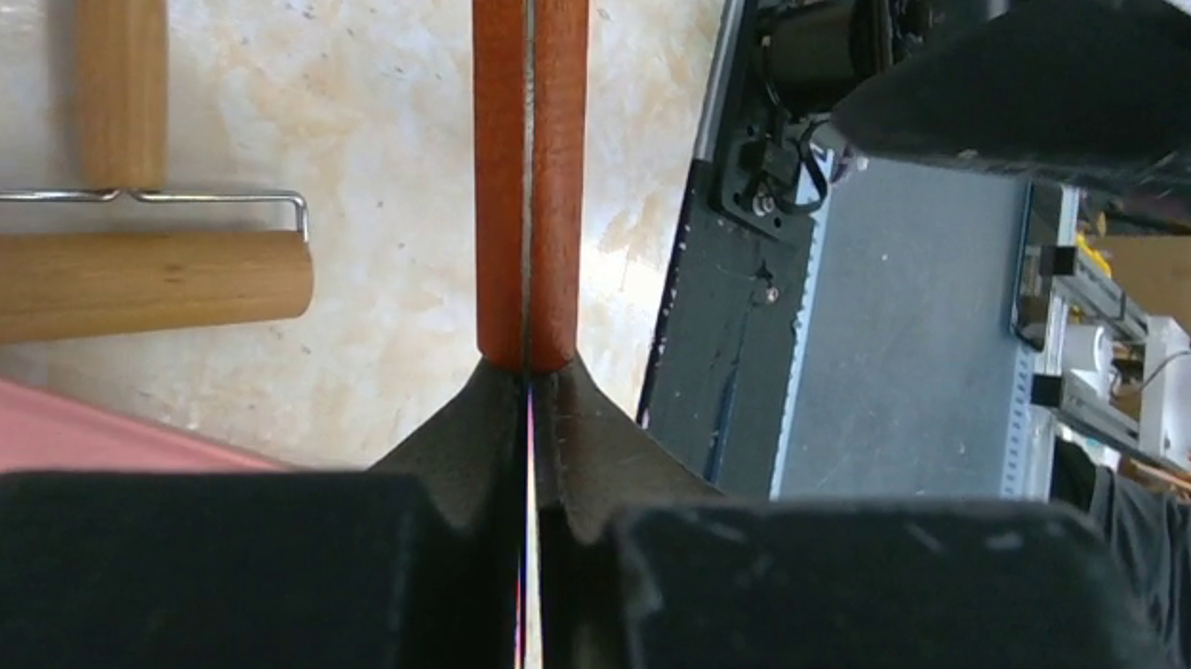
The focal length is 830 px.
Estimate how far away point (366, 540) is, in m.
0.033
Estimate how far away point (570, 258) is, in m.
0.111
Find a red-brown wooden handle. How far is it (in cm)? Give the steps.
Pixel: (532, 61)
Endpoints: (475, 74), (585, 74)
Size in pixels = 585 - 475 = 110 px
Real size ≈ 1.4 cm
Depth = focal length * real size / size in pixels = 830 * 1.4 / 110 = 10.6 cm
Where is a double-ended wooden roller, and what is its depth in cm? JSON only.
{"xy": [103, 157], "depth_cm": 23.3}
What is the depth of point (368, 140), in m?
0.315
